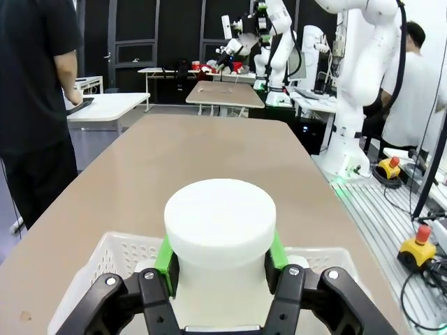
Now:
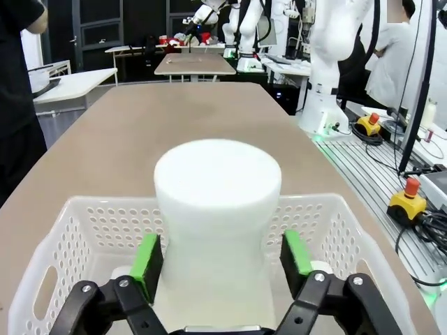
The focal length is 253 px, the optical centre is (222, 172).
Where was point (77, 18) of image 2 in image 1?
[113, 35]
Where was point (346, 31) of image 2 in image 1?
[372, 76]
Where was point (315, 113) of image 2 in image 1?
[338, 155]
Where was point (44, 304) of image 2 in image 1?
hidden
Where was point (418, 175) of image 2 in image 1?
[432, 220]
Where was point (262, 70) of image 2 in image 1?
[290, 104]
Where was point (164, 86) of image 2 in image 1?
[194, 119]
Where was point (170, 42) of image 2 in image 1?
[203, 69]
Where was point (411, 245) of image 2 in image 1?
[417, 290]
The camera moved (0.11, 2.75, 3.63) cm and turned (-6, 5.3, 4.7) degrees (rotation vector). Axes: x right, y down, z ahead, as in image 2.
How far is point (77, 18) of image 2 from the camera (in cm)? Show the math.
Match in image 1: (113, 35)
Lens distortion: too large to triangulate
Estimated depth ≈ 365.2 cm
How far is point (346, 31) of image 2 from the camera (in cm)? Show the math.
Match in image 1: (372, 76)
Lens distortion: too large to triangulate
Estimated depth ≈ 63.6 cm
